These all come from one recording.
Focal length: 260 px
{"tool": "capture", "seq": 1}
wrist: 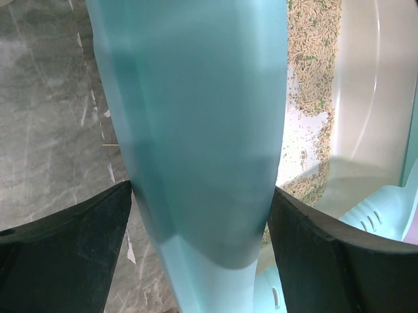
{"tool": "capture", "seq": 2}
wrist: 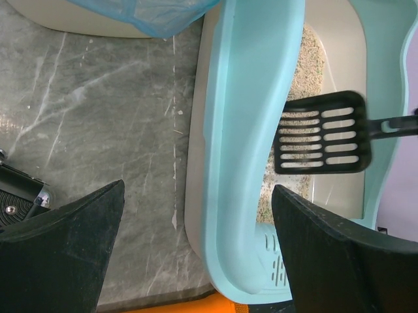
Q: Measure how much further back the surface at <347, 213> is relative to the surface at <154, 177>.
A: Along the optical axis, the surface at <347, 213> is offset behind the surface at <154, 177> by 12.4 centimeters.
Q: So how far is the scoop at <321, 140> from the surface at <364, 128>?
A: The direct distance between the scoop at <321, 140> and the surface at <364, 128> works out to 4.9 centimeters.
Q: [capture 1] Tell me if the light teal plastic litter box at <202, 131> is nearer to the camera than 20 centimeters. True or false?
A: true
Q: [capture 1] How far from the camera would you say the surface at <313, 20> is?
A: The depth at the surface at <313, 20> is 29.2 centimeters.
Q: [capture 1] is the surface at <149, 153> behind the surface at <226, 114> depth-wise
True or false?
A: true
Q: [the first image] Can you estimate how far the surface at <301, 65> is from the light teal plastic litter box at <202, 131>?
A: As the crow flies, the light teal plastic litter box at <202, 131> to the surface at <301, 65> is 25.0 centimeters.
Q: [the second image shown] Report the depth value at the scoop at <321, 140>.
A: The scoop at <321, 140> is at a depth of 32.3 centimeters.
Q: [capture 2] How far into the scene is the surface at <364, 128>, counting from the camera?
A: The surface at <364, 128> is at a depth of 29.2 centimeters.
